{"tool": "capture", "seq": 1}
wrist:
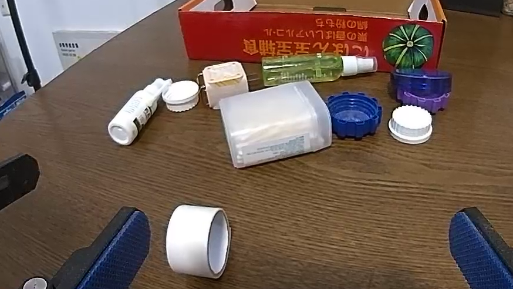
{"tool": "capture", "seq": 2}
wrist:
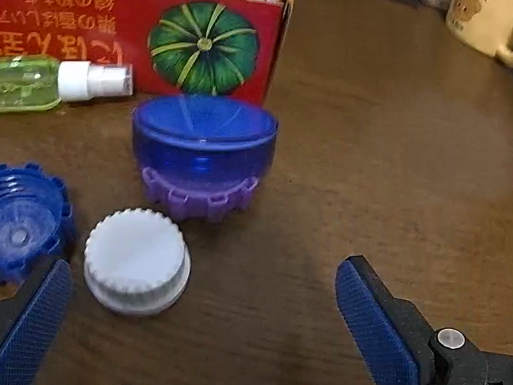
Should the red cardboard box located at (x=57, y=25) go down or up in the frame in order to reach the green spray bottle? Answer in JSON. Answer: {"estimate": "down"}
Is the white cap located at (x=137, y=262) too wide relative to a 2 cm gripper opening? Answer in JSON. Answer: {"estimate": true}
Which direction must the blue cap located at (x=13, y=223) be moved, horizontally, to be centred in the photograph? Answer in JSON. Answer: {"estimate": "right"}
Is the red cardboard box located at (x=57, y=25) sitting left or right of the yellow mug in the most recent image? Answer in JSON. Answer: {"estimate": "left"}
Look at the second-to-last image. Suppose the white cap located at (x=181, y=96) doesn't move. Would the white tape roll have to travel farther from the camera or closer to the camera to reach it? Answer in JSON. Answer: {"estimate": "farther"}
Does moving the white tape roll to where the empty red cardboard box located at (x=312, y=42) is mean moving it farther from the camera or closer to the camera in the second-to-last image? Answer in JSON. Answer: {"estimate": "farther"}
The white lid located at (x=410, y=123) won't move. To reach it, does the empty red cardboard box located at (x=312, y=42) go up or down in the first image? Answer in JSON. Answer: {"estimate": "down"}
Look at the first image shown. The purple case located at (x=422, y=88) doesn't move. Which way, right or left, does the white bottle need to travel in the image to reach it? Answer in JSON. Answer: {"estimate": "right"}
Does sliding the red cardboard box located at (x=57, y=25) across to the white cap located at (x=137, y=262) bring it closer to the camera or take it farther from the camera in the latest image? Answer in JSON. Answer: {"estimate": "closer"}
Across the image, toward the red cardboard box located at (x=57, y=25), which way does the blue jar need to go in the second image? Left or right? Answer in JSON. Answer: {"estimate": "left"}
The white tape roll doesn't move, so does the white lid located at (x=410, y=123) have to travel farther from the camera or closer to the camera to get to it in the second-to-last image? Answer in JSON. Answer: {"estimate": "closer"}
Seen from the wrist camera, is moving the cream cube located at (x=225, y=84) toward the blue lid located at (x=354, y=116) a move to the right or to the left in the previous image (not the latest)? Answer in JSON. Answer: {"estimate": "right"}
